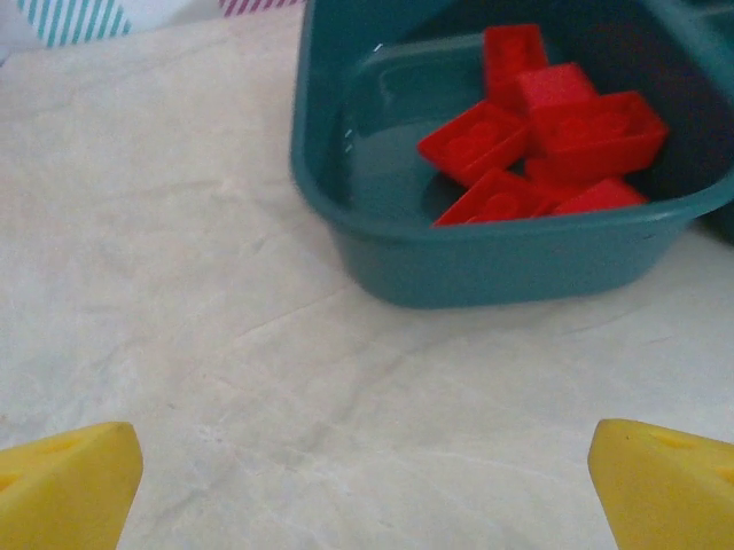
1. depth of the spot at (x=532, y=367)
That's 17.8 centimeters.
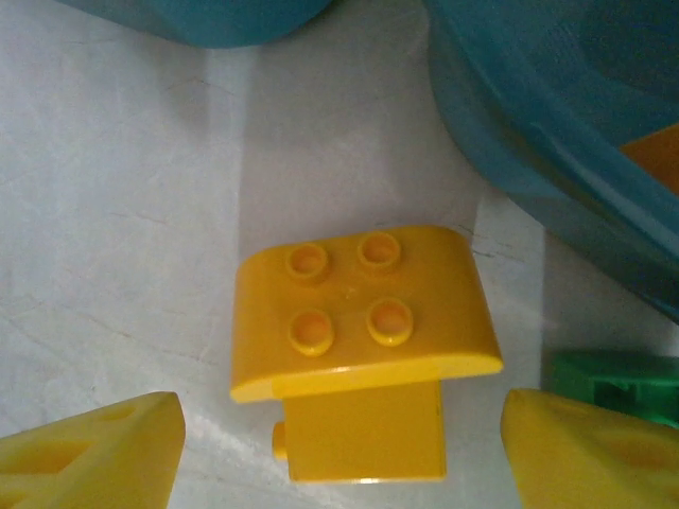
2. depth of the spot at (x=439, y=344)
That's 8.2 centimeters.
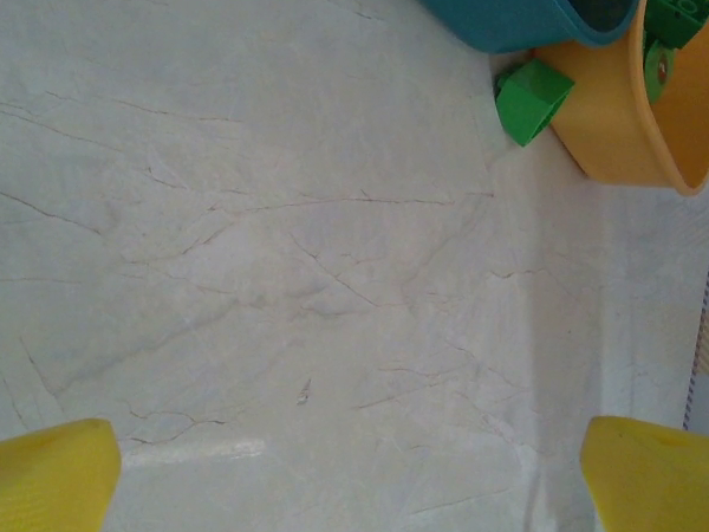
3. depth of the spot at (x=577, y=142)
That's 30.4 centimeters.
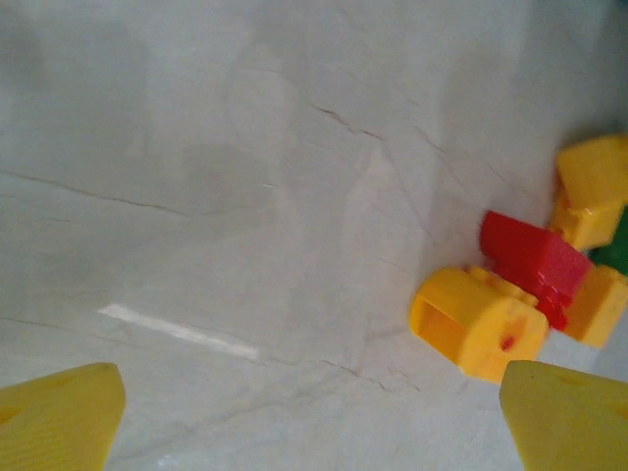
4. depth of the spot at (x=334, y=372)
That's 16.6 centimeters.
